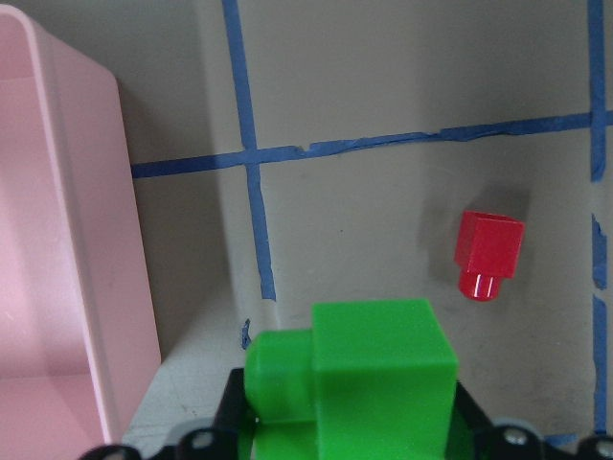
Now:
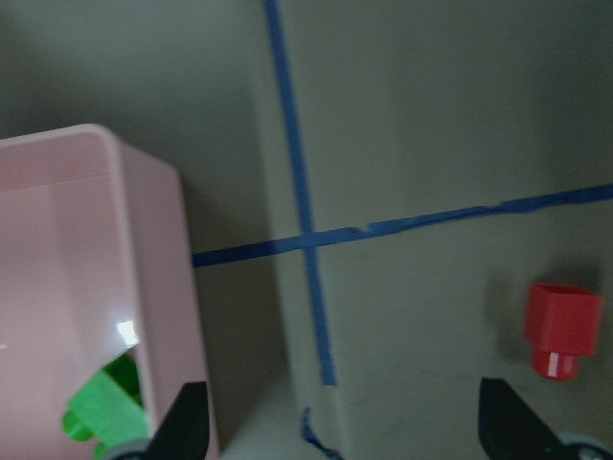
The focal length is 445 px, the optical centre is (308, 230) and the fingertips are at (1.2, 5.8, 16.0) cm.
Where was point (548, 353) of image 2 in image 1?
[474, 275]
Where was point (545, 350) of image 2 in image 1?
[472, 272]
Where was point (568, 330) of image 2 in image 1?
[493, 253]
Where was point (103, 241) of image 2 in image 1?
[39, 147]
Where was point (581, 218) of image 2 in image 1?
[514, 149]
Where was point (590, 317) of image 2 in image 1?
[514, 243]
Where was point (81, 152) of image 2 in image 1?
[5, 40]
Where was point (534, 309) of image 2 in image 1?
[465, 233]
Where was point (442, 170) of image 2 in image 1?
[384, 93]
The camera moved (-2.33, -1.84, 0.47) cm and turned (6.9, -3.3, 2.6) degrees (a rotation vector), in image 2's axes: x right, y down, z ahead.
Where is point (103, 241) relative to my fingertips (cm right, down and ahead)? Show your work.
Same point in image 1: (39, 147)
Lens distortion: small, but the shift is too small to rely on once the turn is undone
Estimated depth ≈ 31.9 cm
Right of the camera = (x - centre x) × depth / focal length = (103 - 308) × 31.9 / 445 = -14.7 cm
Down from the camera = (y - centre y) × depth / focal length = (241 - 230) × 31.9 / 445 = 0.8 cm
Offset = (right, down, depth) - fingertips = (-14.7, 0.8, 31.9) - (1.2, 5.8, 16.0) = (-15.9, -5.0, 15.9) cm
Between the fingers? no
